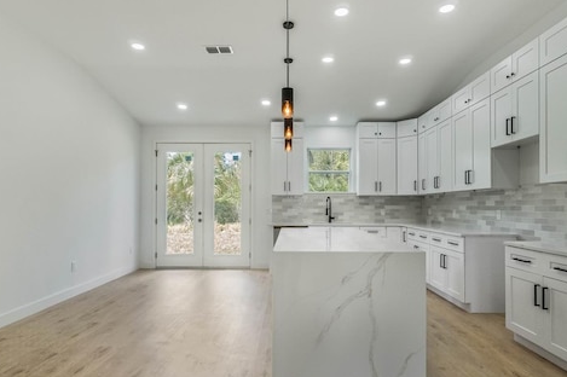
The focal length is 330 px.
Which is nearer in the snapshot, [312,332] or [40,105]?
[312,332]

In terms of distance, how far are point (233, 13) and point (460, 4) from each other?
2045mm

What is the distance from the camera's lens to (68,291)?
162 inches

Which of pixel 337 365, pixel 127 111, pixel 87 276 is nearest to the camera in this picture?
pixel 337 365

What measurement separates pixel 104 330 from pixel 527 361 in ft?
11.8

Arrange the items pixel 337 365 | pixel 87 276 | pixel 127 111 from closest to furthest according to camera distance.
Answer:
pixel 337 365 < pixel 87 276 < pixel 127 111

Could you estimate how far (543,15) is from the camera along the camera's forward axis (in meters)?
3.14

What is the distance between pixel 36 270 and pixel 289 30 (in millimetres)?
3696

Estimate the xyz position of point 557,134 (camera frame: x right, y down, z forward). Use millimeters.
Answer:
(2169, -420, 2611)

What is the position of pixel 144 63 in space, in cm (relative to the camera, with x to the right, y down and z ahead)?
(-174, -156, 432)

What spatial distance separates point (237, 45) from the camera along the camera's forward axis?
3.80 metres

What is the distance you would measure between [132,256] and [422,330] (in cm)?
527

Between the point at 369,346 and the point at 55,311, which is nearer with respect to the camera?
the point at 369,346

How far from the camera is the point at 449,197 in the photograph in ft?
16.9

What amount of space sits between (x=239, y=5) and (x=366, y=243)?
7.80ft

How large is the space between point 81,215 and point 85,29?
2255 mm

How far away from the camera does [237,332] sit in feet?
10.0

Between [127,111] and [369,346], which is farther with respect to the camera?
[127,111]

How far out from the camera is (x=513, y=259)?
276 cm

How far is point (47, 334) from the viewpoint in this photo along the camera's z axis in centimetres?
303

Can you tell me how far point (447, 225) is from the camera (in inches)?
202

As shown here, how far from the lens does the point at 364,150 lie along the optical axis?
5884 millimetres

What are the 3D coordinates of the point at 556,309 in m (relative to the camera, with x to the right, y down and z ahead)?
(1.93, 0.86, 2.28)
